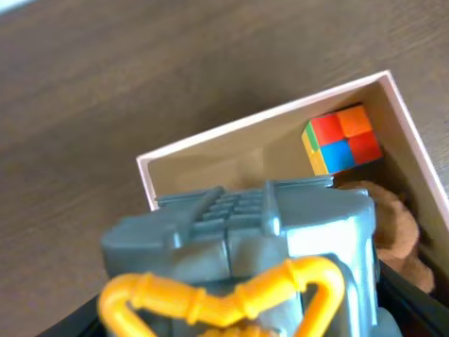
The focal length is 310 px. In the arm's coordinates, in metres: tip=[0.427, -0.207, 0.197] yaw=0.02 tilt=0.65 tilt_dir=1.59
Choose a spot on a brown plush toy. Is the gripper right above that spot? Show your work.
Brown plush toy: pixel (396, 233)
Spot straight below the gripper: (260, 275)
Offset right in the image ≈ 0.092 m
Offset up in the image ≈ 0.011 m
Image right, in the arm's axes = (cos(yaw), sin(yaw)) = (cos(0.02), sin(0.02)) = (1.000, 0.020)
Image up, in the arm's axes = (-sin(yaw), cos(yaw)) = (-0.020, 1.000)
Move = offset right × image right + offset up × image up = 0.092 × (1.000, 0.020) + 0.011 × (-0.020, 1.000) = (0.092, 0.013) m
Goal = tip + move = (0.427, -0.207) + (0.092, 0.013) = (0.519, -0.194) m
Length of the move = √(0.092² + 0.013²) = 0.093 m
Lined up (within 0.02 m)? 0.093 ≥ 0.02, so no
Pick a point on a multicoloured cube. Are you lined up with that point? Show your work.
Multicoloured cube: pixel (340, 140)
Spot straight below the gripper: (260, 275)
Offset right in the image ≈ 0.064 m
Offset up in the image ≈ 0.087 m
Image right, in the arm's axes = (cos(yaw), sin(yaw)) = (cos(0.02), sin(0.02)) = (1.000, 0.020)
Image up, in the arm's axes = (-sin(yaw), cos(yaw)) = (-0.020, 1.000)
Move = offset right × image right + offset up × image up = 0.064 × (1.000, 0.020) + 0.087 × (-0.020, 1.000) = (0.062, 0.088) m
Goal = tip + move = (0.427, -0.207) + (0.062, 0.088) = (0.489, -0.119) m
Length of the move = √(0.062² + 0.088²) = 0.108 m
Lined up (within 0.02 m)? 0.108 ≥ 0.02, so no
